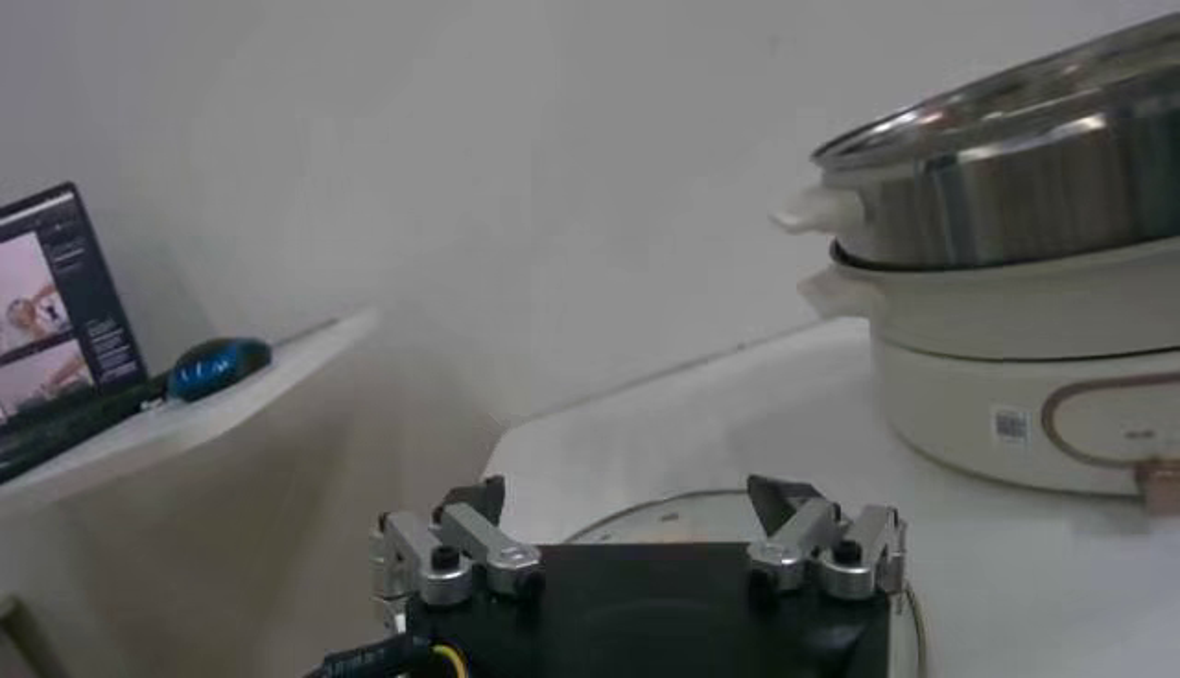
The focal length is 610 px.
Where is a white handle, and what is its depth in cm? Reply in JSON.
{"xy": [825, 210], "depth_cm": 37.8}
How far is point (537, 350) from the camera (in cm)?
76.3
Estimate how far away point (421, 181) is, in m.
0.711
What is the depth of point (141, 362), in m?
0.685
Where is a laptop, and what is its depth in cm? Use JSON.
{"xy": [76, 384], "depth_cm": 68.6}
